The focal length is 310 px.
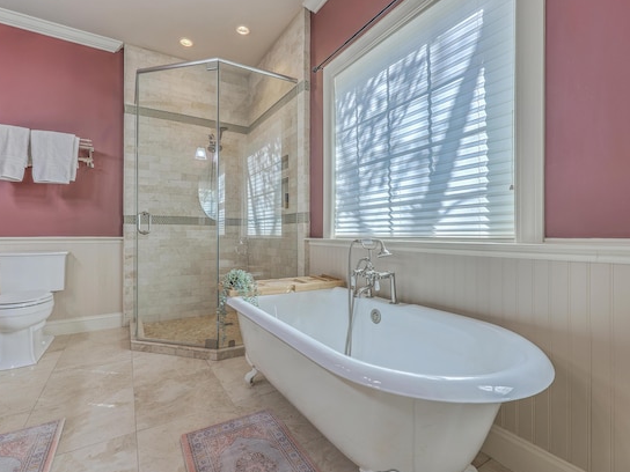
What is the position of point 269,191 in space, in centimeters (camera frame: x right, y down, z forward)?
(-45, -43, 298)

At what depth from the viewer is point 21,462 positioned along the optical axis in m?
1.17

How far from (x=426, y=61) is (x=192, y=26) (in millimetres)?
2165

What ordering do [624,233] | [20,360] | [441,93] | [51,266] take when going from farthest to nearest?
[51,266], [20,360], [441,93], [624,233]

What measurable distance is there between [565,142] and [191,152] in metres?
2.80

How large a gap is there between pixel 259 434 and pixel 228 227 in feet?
6.05

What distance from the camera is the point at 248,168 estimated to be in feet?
9.93

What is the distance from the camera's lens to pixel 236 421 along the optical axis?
1496mm

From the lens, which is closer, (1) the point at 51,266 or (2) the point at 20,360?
(2) the point at 20,360

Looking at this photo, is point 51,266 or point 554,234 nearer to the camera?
point 554,234

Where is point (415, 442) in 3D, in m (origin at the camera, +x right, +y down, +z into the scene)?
(0.27, 0.57, 0.86)

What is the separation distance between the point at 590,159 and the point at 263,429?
5.63 feet

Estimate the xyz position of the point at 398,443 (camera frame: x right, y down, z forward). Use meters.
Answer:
(0.23, 0.58, 0.88)

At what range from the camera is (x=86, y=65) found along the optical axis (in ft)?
9.15

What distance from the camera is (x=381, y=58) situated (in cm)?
202

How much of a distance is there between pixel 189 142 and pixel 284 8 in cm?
144

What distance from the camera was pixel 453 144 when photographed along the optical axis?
1617mm

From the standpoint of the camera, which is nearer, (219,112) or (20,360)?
(20,360)

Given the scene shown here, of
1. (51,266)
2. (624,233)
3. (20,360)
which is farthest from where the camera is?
(51,266)

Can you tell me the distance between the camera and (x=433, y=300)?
1604mm

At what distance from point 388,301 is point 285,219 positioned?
4.74 ft

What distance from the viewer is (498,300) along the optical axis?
4.41ft

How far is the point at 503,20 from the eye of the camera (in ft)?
4.64
